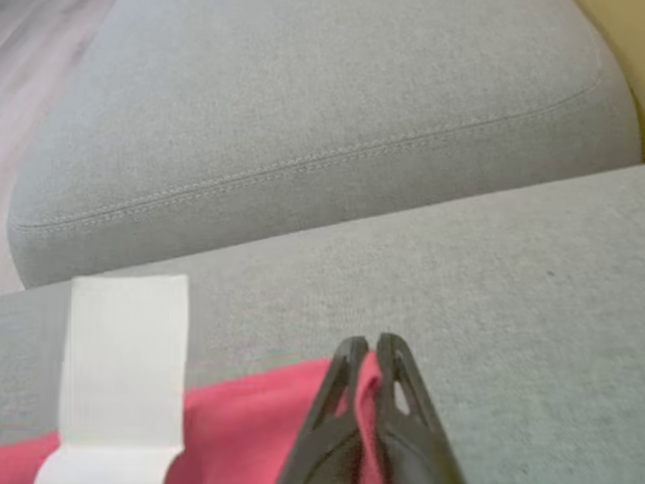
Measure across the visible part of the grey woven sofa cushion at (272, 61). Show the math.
Real size ~ 48.8 cm
Edges: (57, 105), (570, 1)
Size in the image = sqrt((570 - 57)**2 + (105 - 1)**2) = 523 px
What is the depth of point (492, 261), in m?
0.234
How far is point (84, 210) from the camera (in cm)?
40.7
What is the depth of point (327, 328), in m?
0.223
